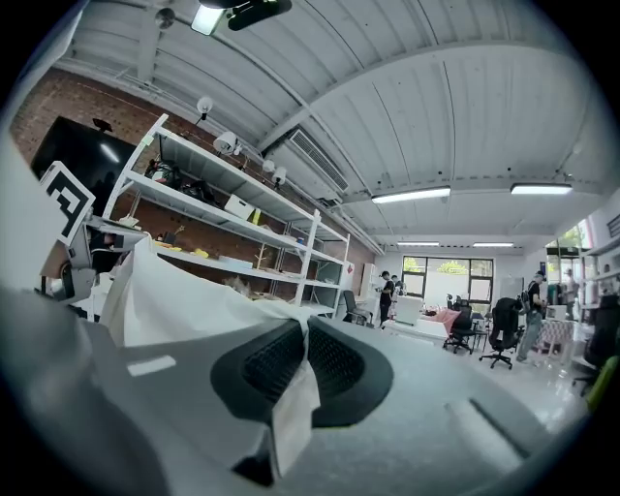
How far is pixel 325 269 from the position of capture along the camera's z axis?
276.2 centimetres

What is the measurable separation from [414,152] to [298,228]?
6.829ft

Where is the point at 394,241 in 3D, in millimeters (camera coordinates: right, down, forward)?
(2950, -105, 4510)

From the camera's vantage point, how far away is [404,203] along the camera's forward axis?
8.514 feet

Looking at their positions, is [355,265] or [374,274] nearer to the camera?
[355,265]

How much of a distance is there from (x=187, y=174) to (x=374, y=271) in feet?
17.63

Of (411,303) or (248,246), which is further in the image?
(248,246)

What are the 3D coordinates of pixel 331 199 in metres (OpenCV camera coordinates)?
(0.444, -0.837, 2.582)

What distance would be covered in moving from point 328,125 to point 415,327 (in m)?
2.40

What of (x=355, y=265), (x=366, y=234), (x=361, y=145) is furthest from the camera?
(x=355, y=265)

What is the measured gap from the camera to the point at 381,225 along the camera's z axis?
3.85 m

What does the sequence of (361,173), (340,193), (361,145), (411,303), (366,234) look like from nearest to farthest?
(411,303) → (361,145) → (361,173) → (340,193) → (366,234)

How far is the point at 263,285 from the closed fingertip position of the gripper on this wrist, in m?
2.19

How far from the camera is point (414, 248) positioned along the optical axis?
4.72 m

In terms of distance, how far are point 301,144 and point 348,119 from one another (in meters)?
0.63

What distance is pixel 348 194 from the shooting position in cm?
286.4

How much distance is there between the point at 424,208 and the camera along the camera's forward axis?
2.51m

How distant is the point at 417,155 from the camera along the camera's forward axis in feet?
4.92

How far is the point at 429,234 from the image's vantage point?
307.8 centimetres

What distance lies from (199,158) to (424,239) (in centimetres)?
511.0

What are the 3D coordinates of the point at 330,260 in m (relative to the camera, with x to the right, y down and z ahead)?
(0.360, 0.236, 2.225)

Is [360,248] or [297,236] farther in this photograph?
[360,248]

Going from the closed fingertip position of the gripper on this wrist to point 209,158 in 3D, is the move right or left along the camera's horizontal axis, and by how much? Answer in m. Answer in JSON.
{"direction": "left", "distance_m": 0.798}

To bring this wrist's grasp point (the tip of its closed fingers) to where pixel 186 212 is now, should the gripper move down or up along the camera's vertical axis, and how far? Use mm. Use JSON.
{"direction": "up", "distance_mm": 398}

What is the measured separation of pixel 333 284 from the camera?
7.875ft

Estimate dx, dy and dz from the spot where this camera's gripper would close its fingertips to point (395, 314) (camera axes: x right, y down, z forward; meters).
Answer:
(0.860, 0.620, 1.103)

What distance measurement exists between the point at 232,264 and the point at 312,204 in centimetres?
206.1
